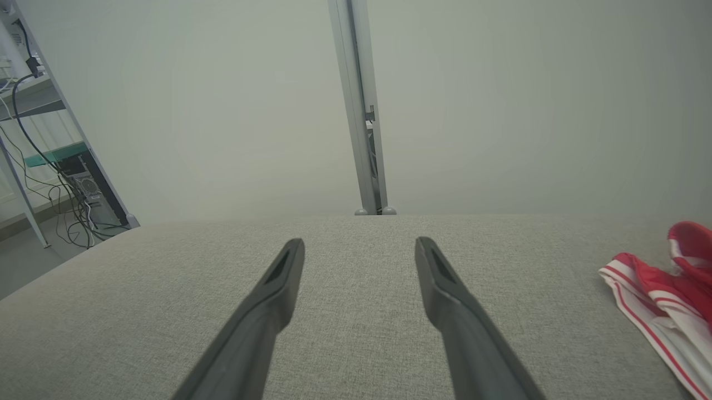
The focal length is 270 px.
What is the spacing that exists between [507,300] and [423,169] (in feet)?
1.557

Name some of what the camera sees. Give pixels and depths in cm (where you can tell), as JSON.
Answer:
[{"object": "floor amid loose black cables", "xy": [71, 222]}, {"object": "computer tower", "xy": [92, 192], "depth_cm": 127.2}, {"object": "metal-framed bench", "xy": [56, 153]}]

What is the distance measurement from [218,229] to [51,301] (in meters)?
0.246

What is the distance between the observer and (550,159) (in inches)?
22.68

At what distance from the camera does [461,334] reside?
7.1 cm

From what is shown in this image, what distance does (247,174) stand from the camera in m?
0.806

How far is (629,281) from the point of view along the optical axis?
22.0 centimetres

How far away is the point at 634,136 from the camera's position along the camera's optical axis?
1.669 feet

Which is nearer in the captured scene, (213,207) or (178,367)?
(178,367)

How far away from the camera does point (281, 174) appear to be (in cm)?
77.9

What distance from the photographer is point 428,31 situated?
0.536 meters

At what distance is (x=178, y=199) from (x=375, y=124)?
0.720 m

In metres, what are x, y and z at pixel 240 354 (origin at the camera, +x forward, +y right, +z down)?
(0.061, -0.026, 0.030)

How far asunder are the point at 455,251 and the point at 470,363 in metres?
0.271

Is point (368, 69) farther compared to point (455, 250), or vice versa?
point (368, 69)

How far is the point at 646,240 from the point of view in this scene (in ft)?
0.970

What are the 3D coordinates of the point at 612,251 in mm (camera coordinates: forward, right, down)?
(285, 274, 34)

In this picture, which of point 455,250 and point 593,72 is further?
point 593,72
